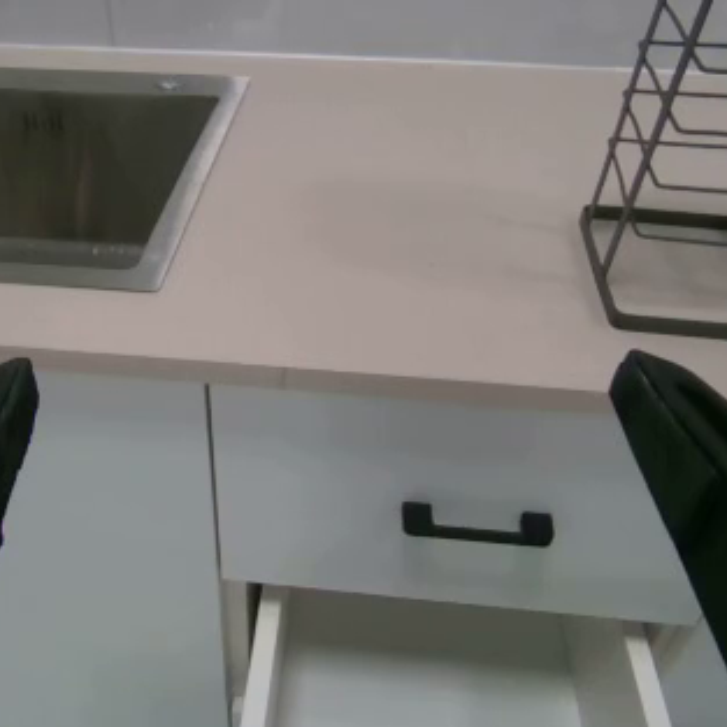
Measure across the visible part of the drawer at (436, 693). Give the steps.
True span: about 32.4 cm
Endpoints: (244, 695), (660, 692)
Span in the image = sqrt((660 - 244)^2 + (695 - 692)^2) = 416 px
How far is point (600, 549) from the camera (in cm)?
54.2
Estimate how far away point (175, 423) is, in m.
0.496
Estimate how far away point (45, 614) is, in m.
0.664
